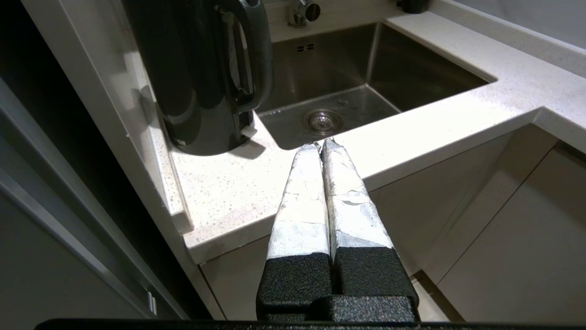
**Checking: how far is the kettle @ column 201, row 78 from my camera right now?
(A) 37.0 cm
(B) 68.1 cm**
A

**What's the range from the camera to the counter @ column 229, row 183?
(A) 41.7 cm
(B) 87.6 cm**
A

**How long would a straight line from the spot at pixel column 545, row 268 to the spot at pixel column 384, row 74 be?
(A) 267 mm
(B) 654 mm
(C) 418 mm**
B

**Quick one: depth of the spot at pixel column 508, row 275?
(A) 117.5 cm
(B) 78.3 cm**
B

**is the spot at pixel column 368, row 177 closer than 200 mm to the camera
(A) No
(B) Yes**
A

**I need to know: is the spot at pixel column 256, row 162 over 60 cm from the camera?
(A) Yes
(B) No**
B

